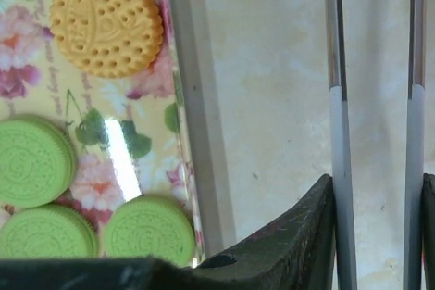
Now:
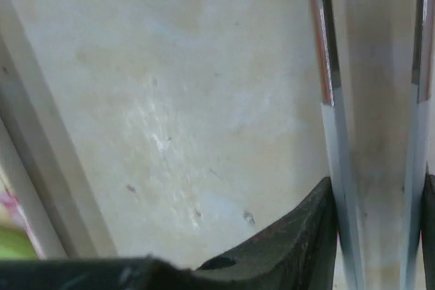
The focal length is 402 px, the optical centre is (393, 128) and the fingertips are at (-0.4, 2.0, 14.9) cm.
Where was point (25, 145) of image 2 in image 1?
[194, 139]
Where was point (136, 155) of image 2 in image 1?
[264, 151]
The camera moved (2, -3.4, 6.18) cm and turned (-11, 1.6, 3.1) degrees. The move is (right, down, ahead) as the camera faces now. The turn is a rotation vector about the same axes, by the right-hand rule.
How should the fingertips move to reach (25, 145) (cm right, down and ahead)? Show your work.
Same point in image 1: (194, 139)
Lens distortion: small
Without the rotation = (194, 139) rotated by (11, -1.6, -3.1) degrees = (176, 72)
Parallax in x = 176 - 25 = 151 px
Pixels from centre = 176 - 393 = -217 px
Depth = (focal length * move right - pixels from centre * move ahead) / parallax = (402 * 2 - (-217) * 6.18) / 151 = (804 - (-1341.06)) / 151 = 2145.06 / 151 = 14.2 cm
Right of the camera ~ -13.2 cm
Down from the camera ~ 0.6 cm
From the fingertips = (right, down, depth) - fingertips = (-13.2, 0.6, 14.2) - (-0.4, 2.0, 14.9) = (-12.8, -1.4, -0.7) cm
Would closing now pinch that exact spot? no
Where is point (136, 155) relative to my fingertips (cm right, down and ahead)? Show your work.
Same point in image 1: (264, 151)
Lens distortion: small
Without the rotation = (264, 151) rotated by (11, -1.6, -3.1) degrees = (250, 81)
Parallax in x = 250 - 136 = 114 px
Pixels from centre = 250 - 393 = -143 px
Depth = (focal length * move right - pixels from centre * move ahead) / parallax = (402 * 2 - (-143) * 6.18) / 114 = (804 - (-883.74)) / 114 = 1687.74 / 114 = 14.8 cm
Right of the camera = (x - centre x) * depth / focal length = (136 - 393) * 14.8 / 402 = -9.5 cm
Down from the camera = (y - centre y) * depth / focal length = (155 - 128) * 14.8 / 402 = 1.0 cm
From the fingertips = (right, down, depth) - fingertips = (-9.5, 1.0, 14.8) - (-0.4, 2.0, 14.9) = (-9.1, -1.0, -0.1) cm
Would closing now pinch that exact spot? no
